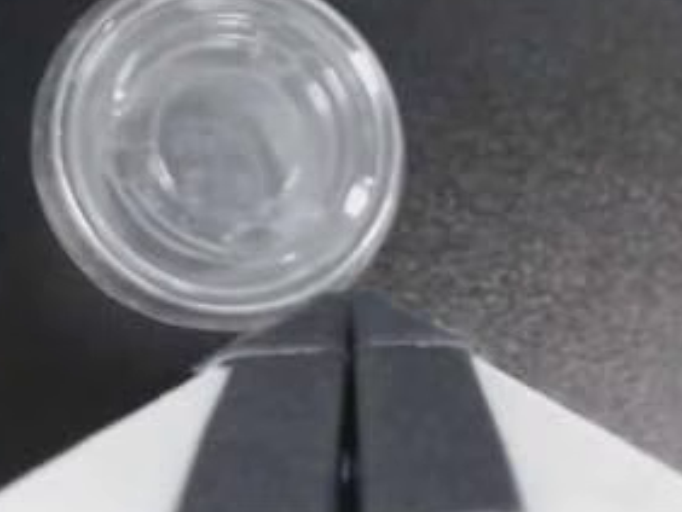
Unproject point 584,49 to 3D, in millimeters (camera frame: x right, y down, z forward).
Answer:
(36, -31, 231)

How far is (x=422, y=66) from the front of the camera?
0.225 meters

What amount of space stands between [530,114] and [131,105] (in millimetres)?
60

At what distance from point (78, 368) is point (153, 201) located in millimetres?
25

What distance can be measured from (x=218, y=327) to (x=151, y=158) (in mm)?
24

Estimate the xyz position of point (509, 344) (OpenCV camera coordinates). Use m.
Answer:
(0.024, 0.013, 0.223)

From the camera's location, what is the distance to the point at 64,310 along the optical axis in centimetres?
21.0

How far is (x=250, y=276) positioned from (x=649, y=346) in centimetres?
6.3

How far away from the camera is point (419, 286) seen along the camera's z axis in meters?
0.221

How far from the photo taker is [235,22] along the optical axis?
210mm

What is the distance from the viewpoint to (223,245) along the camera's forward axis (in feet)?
0.671

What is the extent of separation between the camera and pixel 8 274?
0.209m

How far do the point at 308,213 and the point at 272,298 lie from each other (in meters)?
0.013

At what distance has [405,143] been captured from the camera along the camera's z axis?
0.732 feet

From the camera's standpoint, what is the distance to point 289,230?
206 millimetres

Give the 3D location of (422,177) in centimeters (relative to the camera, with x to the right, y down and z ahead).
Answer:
(1.2, -1.1, 22.3)

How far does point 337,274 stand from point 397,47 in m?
0.040

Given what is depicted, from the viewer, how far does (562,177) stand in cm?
22.8
